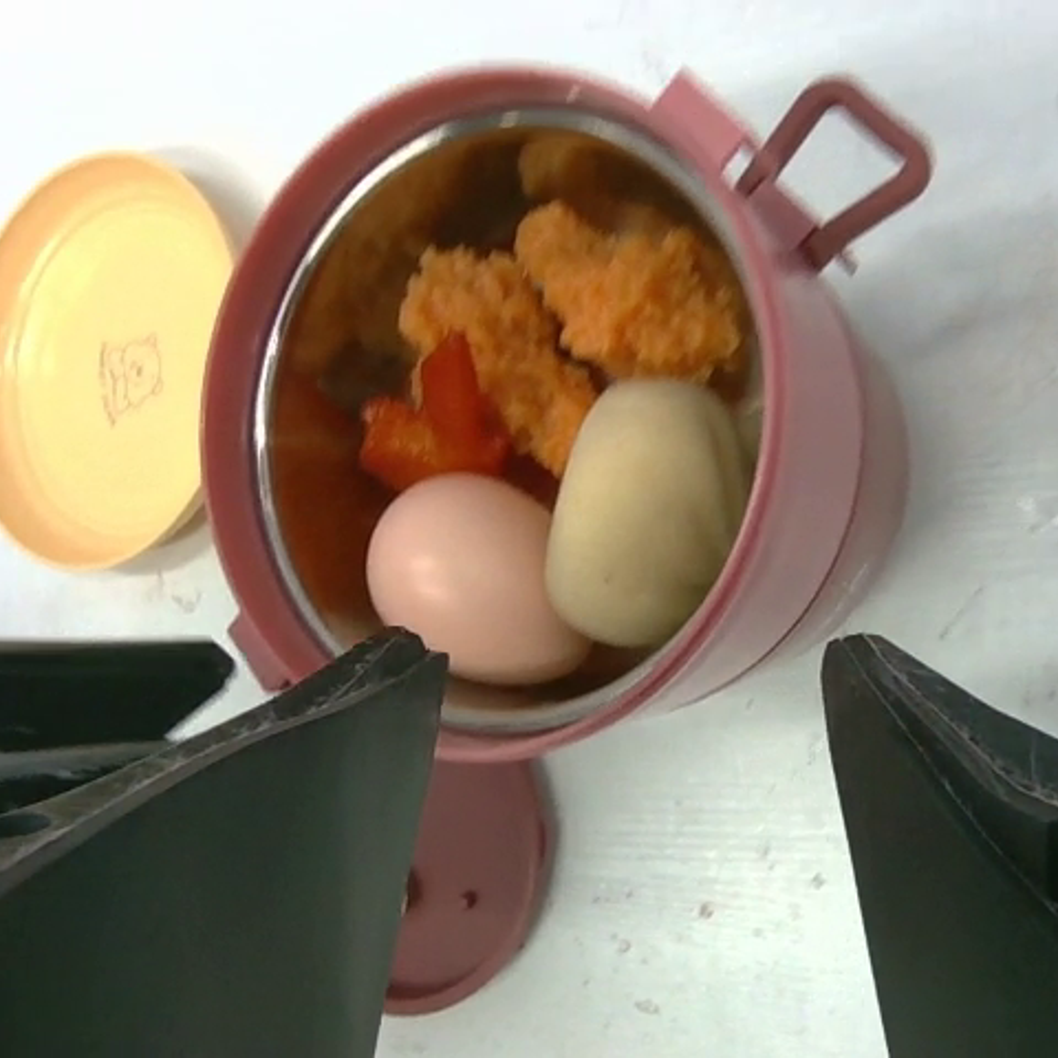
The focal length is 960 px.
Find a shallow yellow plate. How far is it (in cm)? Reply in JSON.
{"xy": [104, 276], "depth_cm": 48.0}
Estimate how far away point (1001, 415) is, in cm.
31.0
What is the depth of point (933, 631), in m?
0.316
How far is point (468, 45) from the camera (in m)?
0.401
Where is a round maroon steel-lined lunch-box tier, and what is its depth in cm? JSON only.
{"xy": [402, 188], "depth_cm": 23.0}
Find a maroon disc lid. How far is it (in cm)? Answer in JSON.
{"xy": [479, 858], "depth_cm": 37.9}
